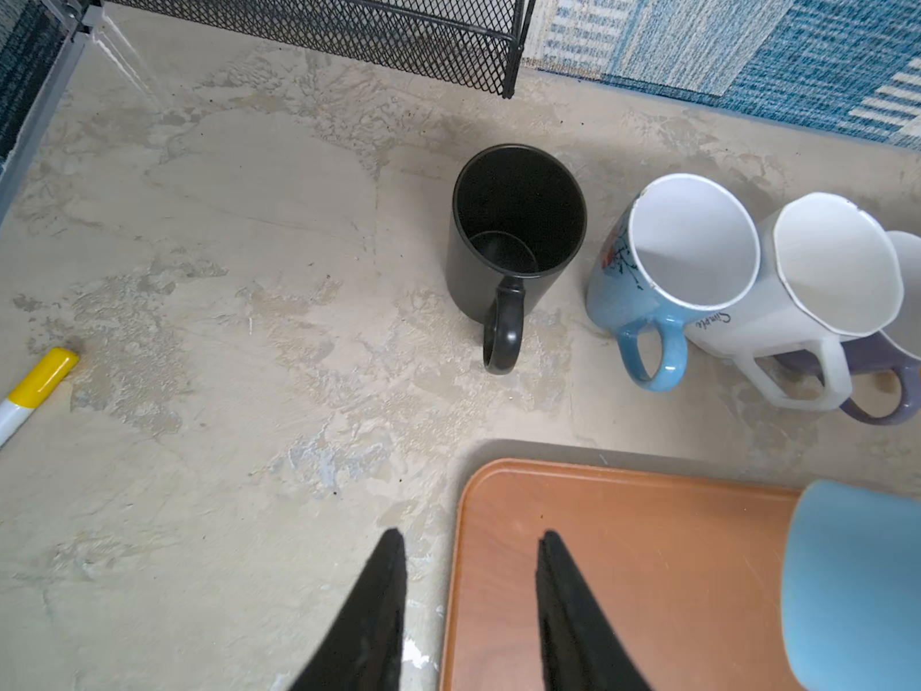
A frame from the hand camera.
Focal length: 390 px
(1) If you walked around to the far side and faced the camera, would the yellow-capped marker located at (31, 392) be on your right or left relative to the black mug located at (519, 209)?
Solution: Right.
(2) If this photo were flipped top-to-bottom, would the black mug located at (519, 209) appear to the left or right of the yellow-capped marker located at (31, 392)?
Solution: Right.
